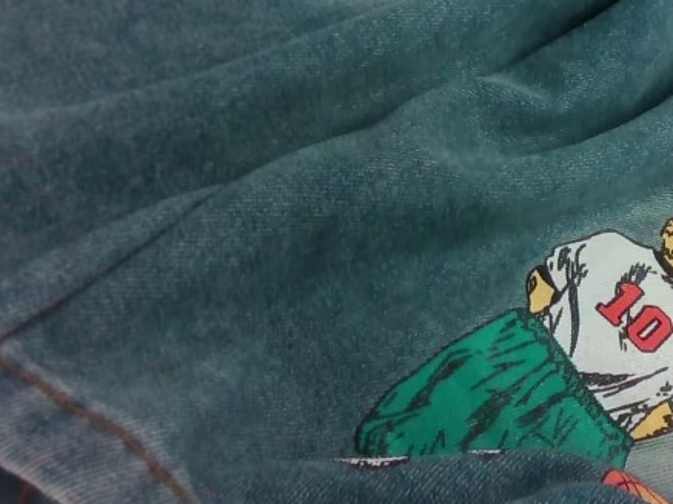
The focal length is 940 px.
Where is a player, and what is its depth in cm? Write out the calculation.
Location: (609, 349)
Edge pixels: (513, 311), (629, 446)
Apparent size = sqrt((629 - 513)**2 + (446 - 311)**2) = 178 px
Physical size ~ 4.5 cm
Depth = focal length * physical size / apparent size = 940 * 4.5 / 178 = 23.8 cm
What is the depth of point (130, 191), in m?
0.208
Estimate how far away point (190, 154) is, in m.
0.216
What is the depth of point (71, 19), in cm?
22.9
